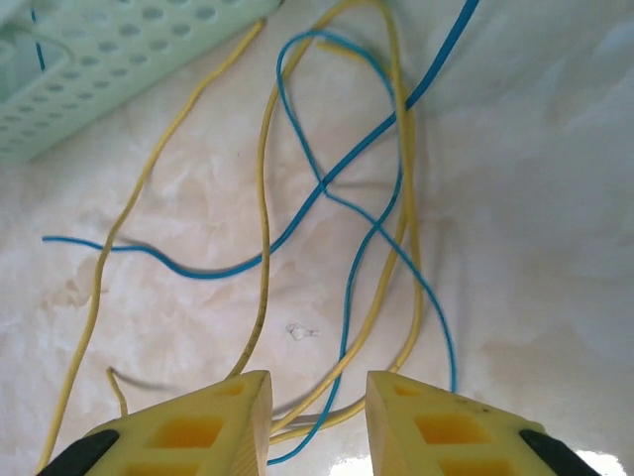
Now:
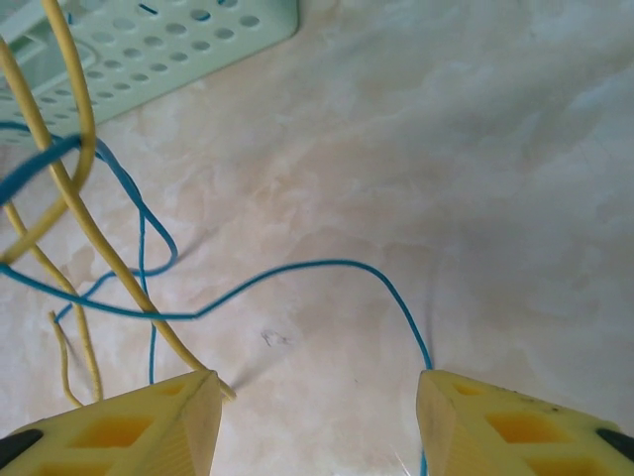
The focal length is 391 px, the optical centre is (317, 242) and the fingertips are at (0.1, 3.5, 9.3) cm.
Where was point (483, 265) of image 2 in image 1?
[518, 233]
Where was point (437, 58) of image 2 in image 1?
[441, 14]
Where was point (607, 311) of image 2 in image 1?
out of view
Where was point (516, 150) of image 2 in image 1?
[541, 106]
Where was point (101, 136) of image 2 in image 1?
[87, 140]
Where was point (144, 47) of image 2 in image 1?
[120, 39]
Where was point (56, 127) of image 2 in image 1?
[37, 136]
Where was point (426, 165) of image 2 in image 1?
[443, 131]
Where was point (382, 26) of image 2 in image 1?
out of view
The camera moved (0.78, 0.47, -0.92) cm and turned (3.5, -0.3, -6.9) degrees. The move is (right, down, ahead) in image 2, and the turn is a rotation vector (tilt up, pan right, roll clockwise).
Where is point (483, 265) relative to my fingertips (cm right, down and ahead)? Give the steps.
Match in image 1: (518, 233)
Lens distortion: small
With the camera's turn undone = (518, 233) rotated by (-3.5, 0.3, 6.9) degrees = (519, 281)
Disparity in x = 519 − 483 = 36 px
Pixels from centre = 519 − 317 = 202 px
Depth = (focal length × move right − pixels from centre × move ahead) / disparity = (391 × 0.78 − 202 × (-0.92)) / 36 = (304.98 − (-185.84)) / 36 = 490.82 / 36 = 13.6 cm
Right of the camera = (x − centre x) × depth / focal length = (483 − 317) × 13.6 / 391 = 5.8 cm
Down from the camera = (y − centre y) × depth / focal length = (265 − 242) × 13.6 / 391 = 0.8 cm
Offset = (right, down, depth) − fingertips = (5.8, 0.8, 13.6) − (0.1, 3.5, 9.3) = (5.7, -2.7, 4.3) cm
Is that point where the fingertips would close? no
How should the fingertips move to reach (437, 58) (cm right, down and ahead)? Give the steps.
Match in image 1: (441, 14)
Lens distortion: small
With the camera's turn undone = (441, 14) rotated by (-3.5, 0.3, 6.9) degrees = (464, 60)
Disparity in x = 464 − 437 = 27 px
Pixels from centre = 464 − 317 = 147 px
Depth = (focal length × move right − pixels from centre × move ahead) / disparity = (391 × 0.78 − 147 × (-0.92)) / 27 = (304.98 − (-135.24)) / 27 = 440.22 / 27 = 16.3 cm
Right of the camera ≈ 5.1 cm
Down from the camera ≈ -7.8 cm
Offset = (right, down, depth) − fingertips = (5.1, -7.8, 16.3) − (0.1, 3.5, 9.3) = (5.0, -11.3, 7.0) cm
Is that point where the fingertips would close? no
